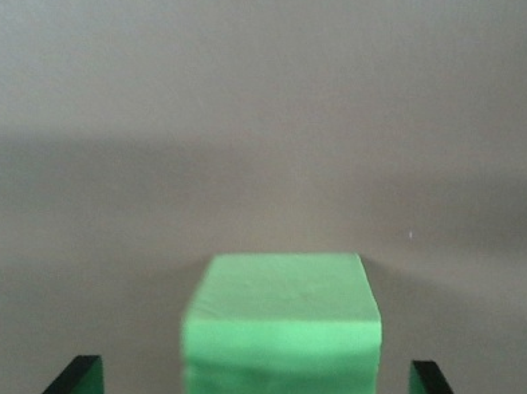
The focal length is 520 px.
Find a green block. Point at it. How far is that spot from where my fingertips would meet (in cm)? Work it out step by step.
Where the fingertips would meet: pixel (257, 385), depth ≈ 16.4 cm
Green block: pixel (280, 338), depth ≈ 14.7 cm
Ahead = object depth − fingertip depth = 14.7 − 16.4 = -1.7 cm
Right of the fingertips ≈ 0.8 cm
Down from the fingertips ≈ -2.0 cm
Total distance = √(ahead² + right² + down²) = √((-1.7)² + 0.8² + (-2.0)²) = 2.7 cm
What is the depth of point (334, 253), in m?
0.207
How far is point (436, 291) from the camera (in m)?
0.211
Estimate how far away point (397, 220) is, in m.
0.205
